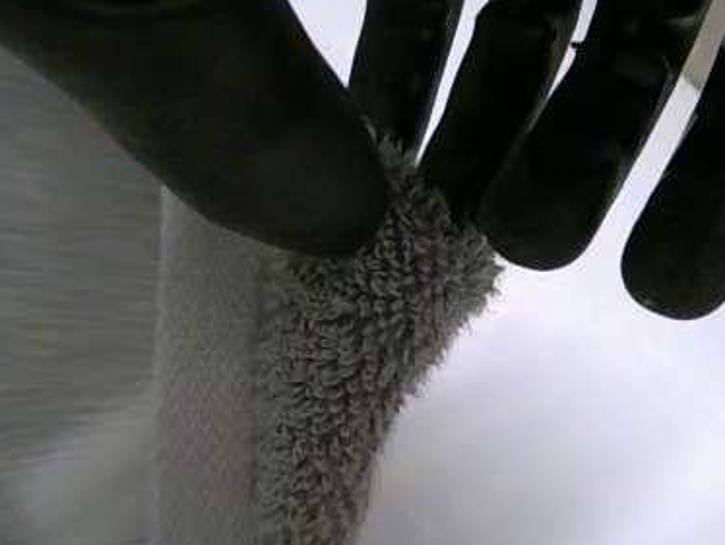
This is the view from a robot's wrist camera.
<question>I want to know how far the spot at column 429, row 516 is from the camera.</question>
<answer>26.7 centimeters from the camera.</answer>
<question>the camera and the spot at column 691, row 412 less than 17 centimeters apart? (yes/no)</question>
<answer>no</answer>
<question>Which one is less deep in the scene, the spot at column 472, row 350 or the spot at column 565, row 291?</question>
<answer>Should be the spot at column 472, row 350.</answer>
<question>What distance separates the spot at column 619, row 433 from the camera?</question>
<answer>32.7 centimeters or so.</answer>
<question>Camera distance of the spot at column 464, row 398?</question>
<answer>It's roughly 30.9 centimeters from the lens.</answer>
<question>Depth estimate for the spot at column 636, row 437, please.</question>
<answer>Its depth is about 33.1 centimeters.</answer>
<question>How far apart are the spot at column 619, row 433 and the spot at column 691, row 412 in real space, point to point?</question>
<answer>I get 5.4 centimeters.</answer>
